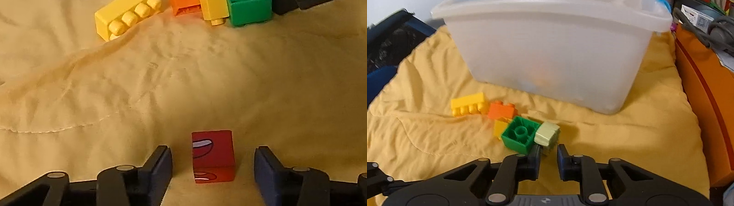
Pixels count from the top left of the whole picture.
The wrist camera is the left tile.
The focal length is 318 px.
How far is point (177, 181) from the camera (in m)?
0.15
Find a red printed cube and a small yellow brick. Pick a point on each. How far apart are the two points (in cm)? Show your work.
Red printed cube: pixel (213, 156), depth ≈ 14.8 cm
Small yellow brick: pixel (214, 8), depth ≈ 22.1 cm
Gap in the image plane ≈ 8.8 cm
Depth gap = 22.1 - 14.8 = 7.3 cm
Total distance = √(gap in the image plane² + depth gap²) = √(8.8² + 7.3²) = 11.4 cm
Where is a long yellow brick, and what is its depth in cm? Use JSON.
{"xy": [128, 12], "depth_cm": 21.4}
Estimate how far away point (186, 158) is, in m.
0.16
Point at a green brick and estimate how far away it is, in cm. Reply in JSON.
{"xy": [247, 1], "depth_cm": 21.7}
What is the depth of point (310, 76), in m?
0.20
